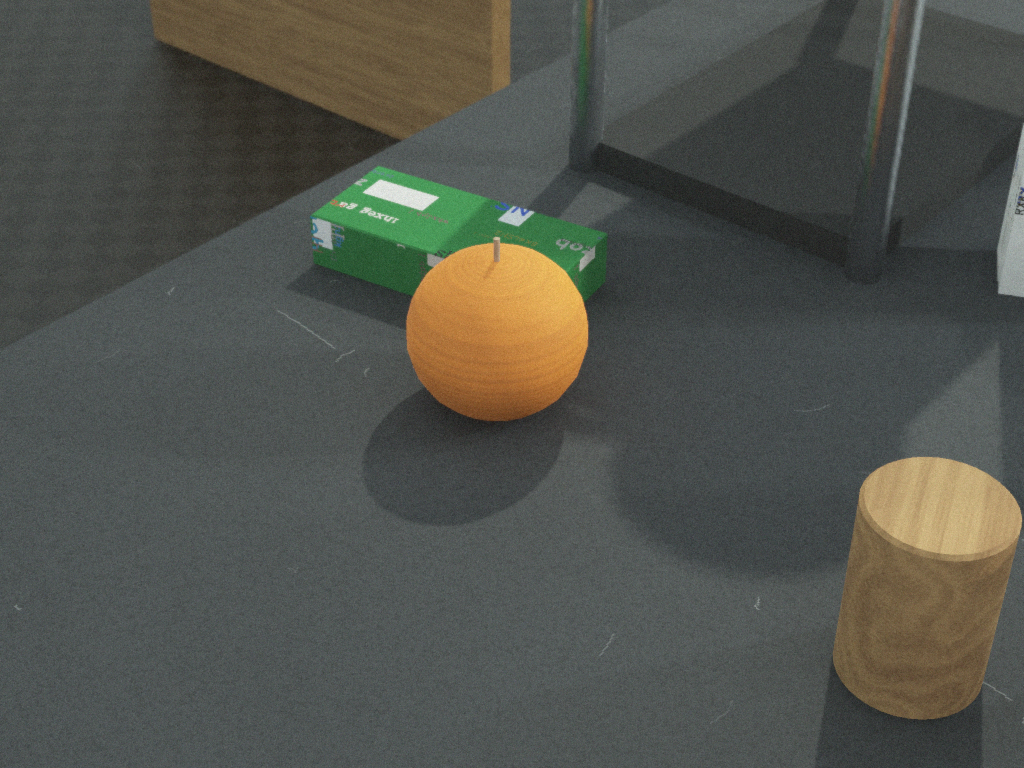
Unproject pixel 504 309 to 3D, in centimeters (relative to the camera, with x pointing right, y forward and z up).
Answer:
(-0.3, 62.9, 2.9)

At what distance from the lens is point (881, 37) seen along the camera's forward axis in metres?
0.692

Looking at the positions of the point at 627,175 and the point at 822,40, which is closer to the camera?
the point at 627,175

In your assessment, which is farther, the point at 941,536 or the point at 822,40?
the point at 822,40

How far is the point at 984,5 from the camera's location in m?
1.023

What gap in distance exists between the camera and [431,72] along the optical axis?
2.394m

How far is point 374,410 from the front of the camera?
0.678 meters

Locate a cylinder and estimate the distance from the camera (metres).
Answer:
[924,586], 0.505 metres

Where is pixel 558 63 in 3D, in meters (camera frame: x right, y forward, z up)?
(0.027, 0.953, 0.189)

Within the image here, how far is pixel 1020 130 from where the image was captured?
2.811 ft

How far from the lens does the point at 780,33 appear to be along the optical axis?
3.111 ft

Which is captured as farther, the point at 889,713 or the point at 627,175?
the point at 627,175

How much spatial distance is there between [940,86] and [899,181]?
116mm

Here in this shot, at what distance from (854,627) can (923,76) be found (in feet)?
1.508

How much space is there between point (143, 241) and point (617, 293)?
1626 millimetres

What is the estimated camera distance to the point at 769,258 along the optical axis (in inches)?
30.59

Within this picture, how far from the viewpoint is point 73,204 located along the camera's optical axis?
2.352 metres

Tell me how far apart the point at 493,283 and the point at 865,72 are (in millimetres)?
366
